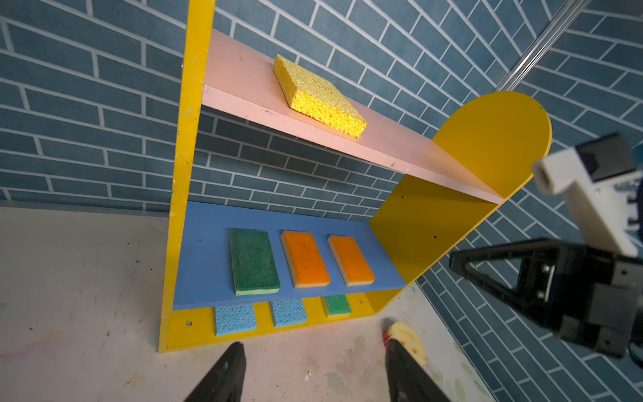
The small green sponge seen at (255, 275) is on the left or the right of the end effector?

left

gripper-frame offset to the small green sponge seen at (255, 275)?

left by 0.089 metres; down by 0.151 metres; forward by 0.228 metres

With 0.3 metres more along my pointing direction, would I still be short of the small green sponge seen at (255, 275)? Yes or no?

no

